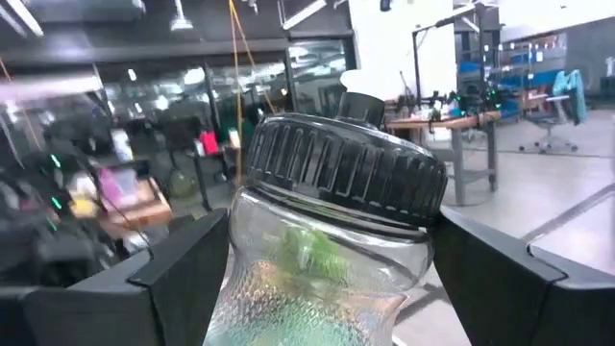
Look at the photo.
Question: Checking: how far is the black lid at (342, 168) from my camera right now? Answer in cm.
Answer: 8 cm

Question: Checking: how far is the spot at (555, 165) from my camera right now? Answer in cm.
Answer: 365 cm

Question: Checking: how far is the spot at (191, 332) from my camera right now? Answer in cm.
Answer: 8 cm

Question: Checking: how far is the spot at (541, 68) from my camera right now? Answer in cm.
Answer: 418 cm

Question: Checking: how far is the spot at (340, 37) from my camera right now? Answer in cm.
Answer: 489 cm

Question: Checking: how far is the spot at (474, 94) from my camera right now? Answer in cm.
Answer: 307 cm

